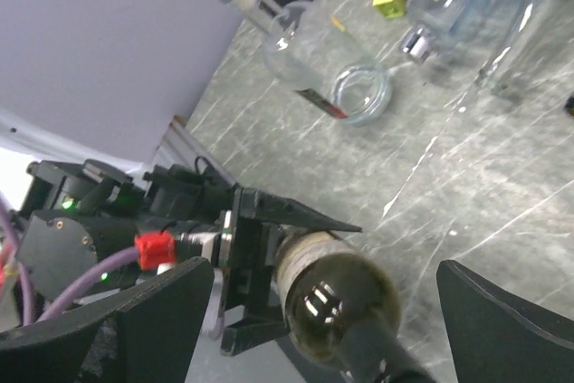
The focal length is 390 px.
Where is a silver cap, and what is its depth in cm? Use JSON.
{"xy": [414, 45], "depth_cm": 43.5}
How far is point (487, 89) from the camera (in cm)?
39.9
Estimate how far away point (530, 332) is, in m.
0.078
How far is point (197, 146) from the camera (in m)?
0.748
